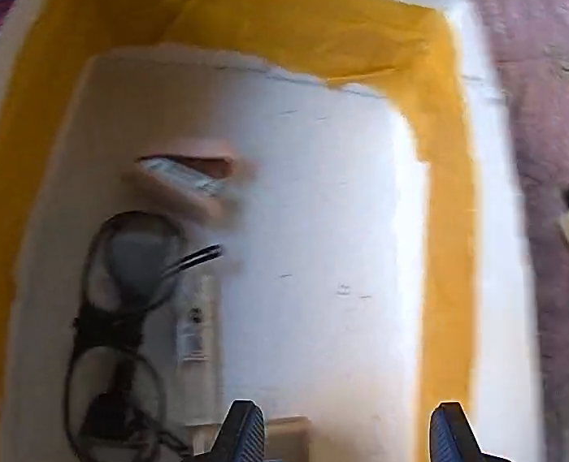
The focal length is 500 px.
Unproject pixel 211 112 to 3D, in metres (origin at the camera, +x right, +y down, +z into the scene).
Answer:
(-0.050, -0.080, 0.327)

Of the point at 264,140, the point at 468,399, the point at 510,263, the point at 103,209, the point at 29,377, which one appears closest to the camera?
the point at 510,263

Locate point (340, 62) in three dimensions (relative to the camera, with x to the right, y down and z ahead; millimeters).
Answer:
(36, -117, 329)

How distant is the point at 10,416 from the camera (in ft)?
0.721

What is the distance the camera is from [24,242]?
9.72 inches

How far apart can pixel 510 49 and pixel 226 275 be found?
0.351 m

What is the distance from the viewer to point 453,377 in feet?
0.733

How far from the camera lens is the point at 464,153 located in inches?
9.52

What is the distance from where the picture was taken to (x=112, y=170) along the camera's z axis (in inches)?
11.69

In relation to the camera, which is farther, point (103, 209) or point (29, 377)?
point (103, 209)

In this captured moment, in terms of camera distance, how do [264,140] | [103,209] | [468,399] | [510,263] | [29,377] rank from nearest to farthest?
[510,263] < [468,399] < [29,377] < [103,209] < [264,140]

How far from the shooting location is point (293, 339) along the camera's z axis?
10.97 inches

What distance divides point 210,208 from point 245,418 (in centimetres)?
18.1

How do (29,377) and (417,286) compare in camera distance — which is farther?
(417,286)

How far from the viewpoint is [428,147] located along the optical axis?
0.945ft

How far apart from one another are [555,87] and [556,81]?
10mm

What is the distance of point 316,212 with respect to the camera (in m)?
0.313

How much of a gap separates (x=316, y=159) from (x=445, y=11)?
127 mm

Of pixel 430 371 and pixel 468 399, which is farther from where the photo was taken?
pixel 430 371

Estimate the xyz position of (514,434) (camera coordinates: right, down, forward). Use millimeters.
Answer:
(86, 77, 163)

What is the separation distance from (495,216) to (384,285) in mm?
112

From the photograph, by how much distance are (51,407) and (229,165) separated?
0.563 feet

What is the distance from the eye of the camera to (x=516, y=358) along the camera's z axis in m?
0.170
